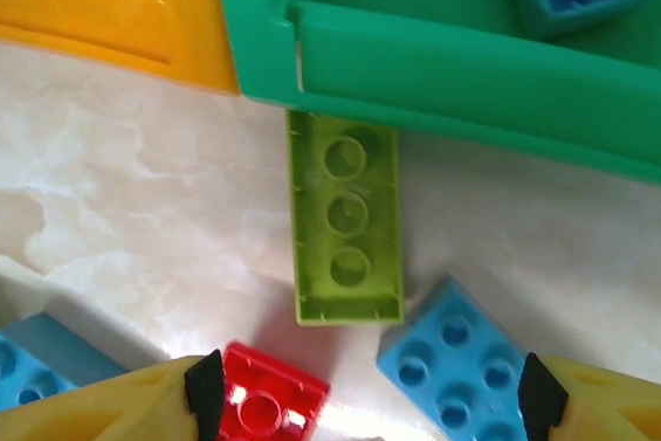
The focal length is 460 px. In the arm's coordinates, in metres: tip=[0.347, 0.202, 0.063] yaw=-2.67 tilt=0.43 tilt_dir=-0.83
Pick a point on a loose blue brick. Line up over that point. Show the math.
Loose blue brick: at (461, 369)
Going straight down, the gripper lands at: (386, 319)
Error right in the picture ≈ 0.022 m
Error up in the picture ≈ -0.012 m
Picture right, in the arm's axes = (cos(yaw), sin(yaw)) = (cos(-2.67), sin(-2.67)) = (-0.891, -0.454)
Picture up, in the arm's axes = (-sin(yaw), cos(yaw)) = (0.454, -0.891)
Move = error right × picture right + error up × picture up = 0.022 × (-0.891, -0.454) + (-0.012) × (0.454, -0.891) = (-0.025, 0.001) m
Goal = tip + move = (0.347, 0.202) + (-0.025, 0.001) = (0.322, 0.203) m
Distance to move = √((-0.025)² + 0.001²) = 0.025 m
Lined up before moving (within 0.02 m)? 0.025 ≥ 0.02, so no
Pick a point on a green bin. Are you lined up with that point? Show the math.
Green bin: at (461, 60)
Going straight down, the gripper lands at: (386, 319)
Error right in the picture ≈ 0.019 m
Error up in the picture ≈ 0.066 m
Picture right, in the arm's axes = (cos(yaw), sin(yaw)) = (cos(-2.67), sin(-2.67)) = (-0.891, -0.454)
Picture up, in the arm's axes = (-sin(yaw), cos(yaw)) = (0.454, -0.891)
Move = error right × picture right + error up × picture up = 0.019 × (-0.891, -0.454) + 0.066 × (0.454, -0.891) = (0.013, -0.067) m
Goal = tip + move = (0.347, 0.202) + (0.013, -0.067) = (0.360, 0.135) m
Distance to move = √(0.013² + (-0.067)²) = 0.068 m
Lined up (within 0.02 m)? 0.068 ≥ 0.02, so no
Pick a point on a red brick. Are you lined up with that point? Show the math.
Red brick: at (263, 412)
Going straight down, the gripper lands at: (386, 319)
Error right in the picture ≈ -0.035 m
Error up in the picture ≈ -0.026 m
Picture right, in the arm's axes = (cos(yaw), sin(yaw)) = (cos(-2.67), sin(-2.67)) = (-0.891, -0.454)
Picture up, in the arm's axes = (-sin(yaw), cos(yaw)) = (0.454, -0.891)
Move = error right × picture right + error up × picture up = -0.035 × (-0.891, -0.454) + (-0.026) × (0.454, -0.891) = (0.019, 0.039) m
Goal = tip + move = (0.347, 0.202) + (0.019, 0.039) = (0.366, 0.241) m
Distance to move = √(0.019² + 0.039²) = 0.043 m
Lined up (within 0.02 m)? 0.043 ≥ 0.02, so no
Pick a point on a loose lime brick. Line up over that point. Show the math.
Loose lime brick: at (345, 218)
Going straight down, the gripper lands at: (386, 319)
Error right in the picture ≈ -0.012 m
Error up in the picture ≈ 0.030 m
Picture right, in the arm's axes = (cos(yaw), sin(yaw)) = (cos(-2.67), sin(-2.67)) = (-0.891, -0.454)
Picture up, in the arm's axes = (-sin(yaw), cos(yaw)) = (0.454, -0.891)
Move = error right × picture right + error up × picture up = -0.012 × (-0.891, -0.454) + 0.030 × (0.454, -0.891) = (0.024, -0.021) m
Goal = tip + move = (0.347, 0.202) + (0.024, -0.021) = (0.371, 0.181) m
Distance to move = √(0.024² + (-0.021)²) = 0.032 m
Lined up before moving (within 0.02 m)? 0.032 ≥ 0.02, so no
